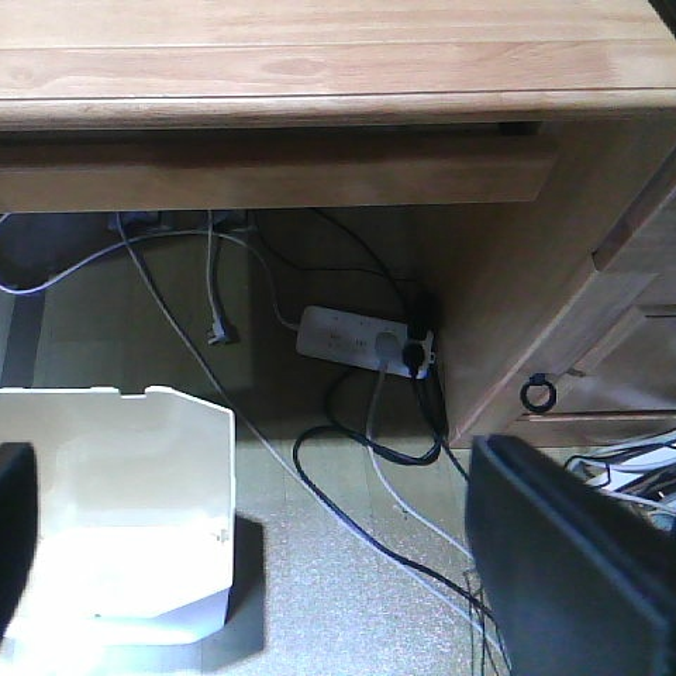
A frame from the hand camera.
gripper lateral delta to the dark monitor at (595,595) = 3.9 cm to the right.
